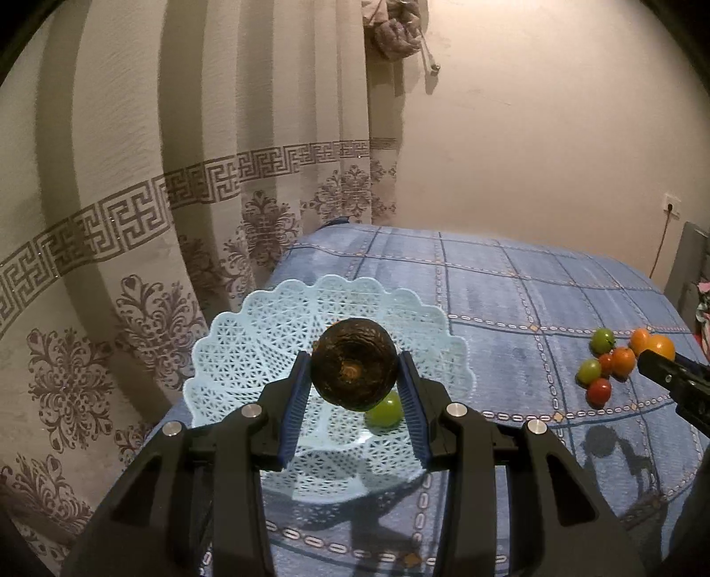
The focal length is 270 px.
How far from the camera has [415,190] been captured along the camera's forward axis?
42.68 inches

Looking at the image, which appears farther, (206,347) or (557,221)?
(557,221)

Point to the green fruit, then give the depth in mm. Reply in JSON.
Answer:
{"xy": [385, 411], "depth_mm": 183}

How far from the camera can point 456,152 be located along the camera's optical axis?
0.947m

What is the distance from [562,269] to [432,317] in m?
0.367

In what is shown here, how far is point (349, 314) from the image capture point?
276 millimetres

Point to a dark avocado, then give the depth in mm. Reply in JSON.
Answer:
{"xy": [354, 365], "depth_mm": 111}

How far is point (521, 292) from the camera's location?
1.121 ft

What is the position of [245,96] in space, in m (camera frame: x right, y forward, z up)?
(-0.161, 0.309, 0.293)

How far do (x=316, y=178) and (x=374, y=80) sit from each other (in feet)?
2.084

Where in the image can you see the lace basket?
(249,346)

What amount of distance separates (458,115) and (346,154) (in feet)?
1.975

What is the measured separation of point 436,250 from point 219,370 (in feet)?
1.251

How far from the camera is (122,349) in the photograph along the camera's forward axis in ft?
0.680

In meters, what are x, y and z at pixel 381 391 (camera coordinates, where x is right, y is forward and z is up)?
(0.013, 0.112, -0.043)

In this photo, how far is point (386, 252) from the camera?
44.1 cm

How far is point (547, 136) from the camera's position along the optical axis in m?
0.766

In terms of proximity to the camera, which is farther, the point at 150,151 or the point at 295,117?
the point at 295,117

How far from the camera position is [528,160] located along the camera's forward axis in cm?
85.3

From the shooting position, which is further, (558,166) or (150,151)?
(558,166)
